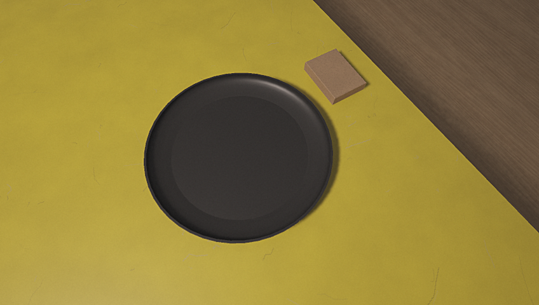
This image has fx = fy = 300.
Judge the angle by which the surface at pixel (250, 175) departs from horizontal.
0°.

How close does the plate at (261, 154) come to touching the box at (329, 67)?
1.1 inches.

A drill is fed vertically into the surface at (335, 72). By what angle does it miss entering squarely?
0°.

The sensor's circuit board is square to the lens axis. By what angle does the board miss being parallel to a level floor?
25°.

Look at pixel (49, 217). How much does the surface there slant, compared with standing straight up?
90°.

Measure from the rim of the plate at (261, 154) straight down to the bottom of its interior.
0.5 inches.

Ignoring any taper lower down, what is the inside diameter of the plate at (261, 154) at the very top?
7.6 inches.

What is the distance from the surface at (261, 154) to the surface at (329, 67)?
5.5 inches.

